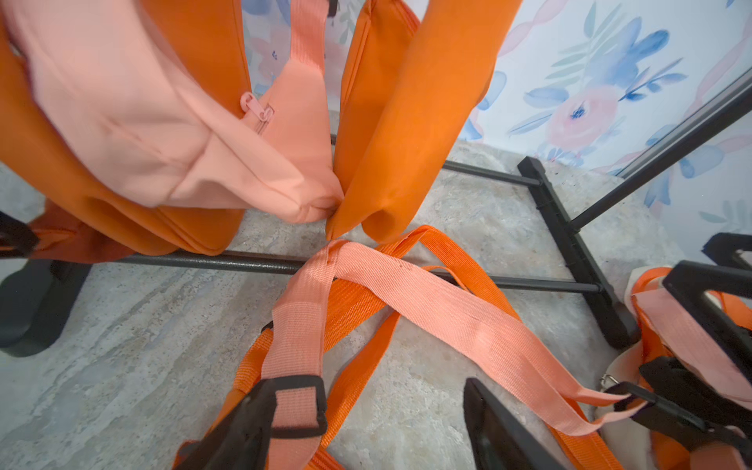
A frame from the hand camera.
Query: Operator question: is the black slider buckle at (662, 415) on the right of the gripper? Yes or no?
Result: yes
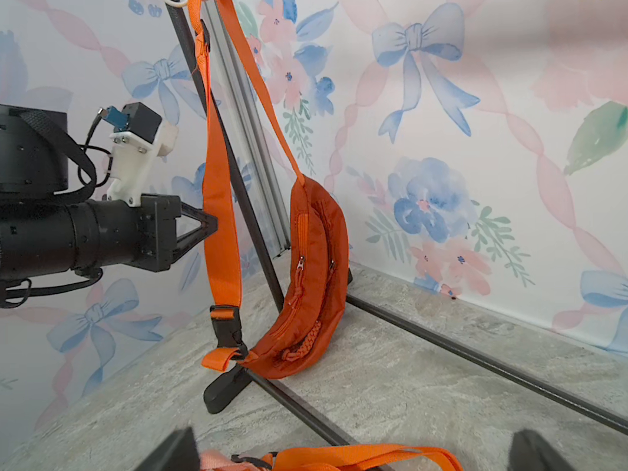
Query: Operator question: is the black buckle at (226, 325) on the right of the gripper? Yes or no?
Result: no
